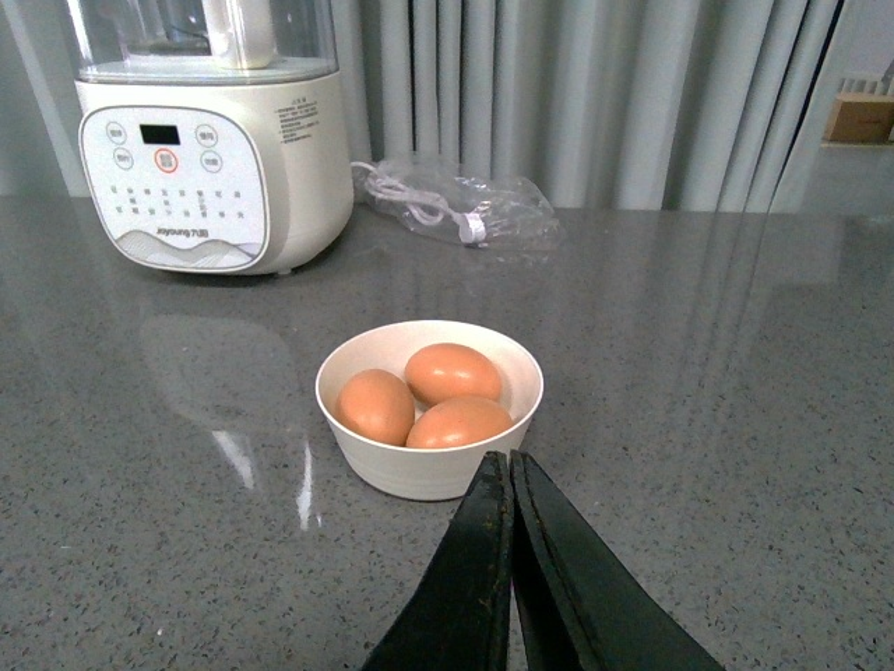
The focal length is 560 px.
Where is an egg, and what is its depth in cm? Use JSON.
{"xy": [373, 404], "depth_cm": 28.1}
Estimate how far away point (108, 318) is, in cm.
44.5
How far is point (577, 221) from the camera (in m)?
0.67
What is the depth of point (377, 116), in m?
0.68
